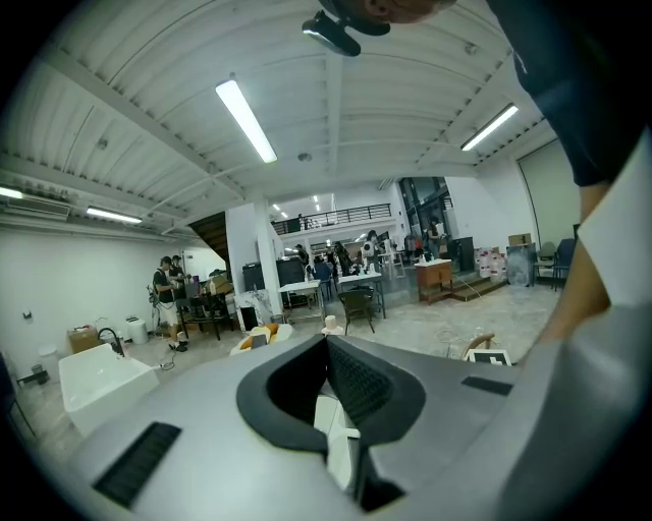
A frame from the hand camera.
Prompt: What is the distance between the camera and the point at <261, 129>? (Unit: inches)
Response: 50 inches

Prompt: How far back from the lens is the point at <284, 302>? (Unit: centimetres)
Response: 325 centimetres

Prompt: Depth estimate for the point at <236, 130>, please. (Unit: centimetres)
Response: 146 centimetres

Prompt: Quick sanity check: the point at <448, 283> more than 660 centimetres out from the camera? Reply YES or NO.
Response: NO

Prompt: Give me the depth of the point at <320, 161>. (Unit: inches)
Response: 101 inches

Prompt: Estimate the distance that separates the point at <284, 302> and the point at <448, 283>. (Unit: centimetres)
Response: 374 centimetres

